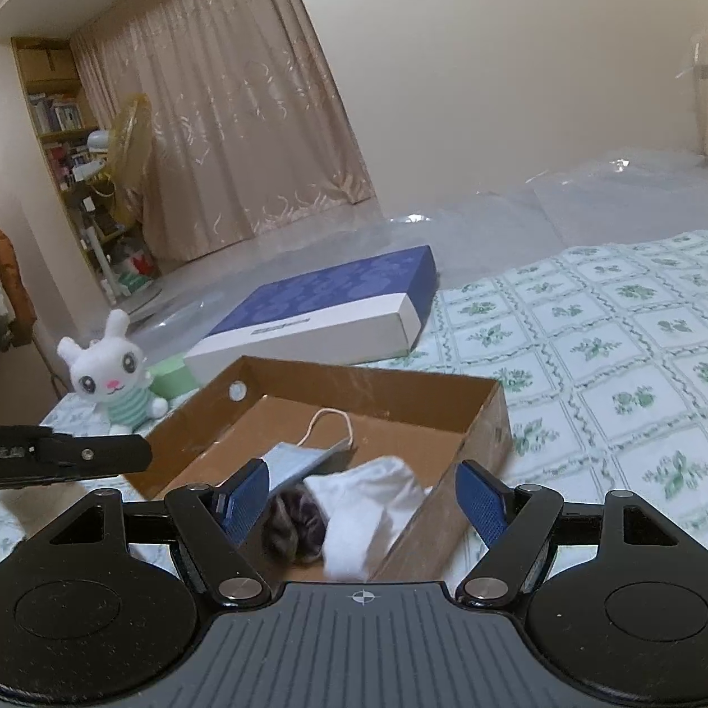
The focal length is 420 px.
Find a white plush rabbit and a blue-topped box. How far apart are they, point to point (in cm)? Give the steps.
White plush rabbit: at (109, 375), depth ~ 53.3 cm
Blue-topped box: at (358, 311), depth ~ 51.9 cm
Offset across the image ~ 37.0 cm
Depth offset = 53.3 - 51.9 = 1.4 cm
Total distance = sqrt(offset across the image**2 + depth offset**2) = sqrt(37.0**2 + 1.4**2) = 37.0 cm
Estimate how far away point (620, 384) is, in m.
0.319
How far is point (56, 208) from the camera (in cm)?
151.7
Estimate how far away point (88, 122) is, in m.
1.756
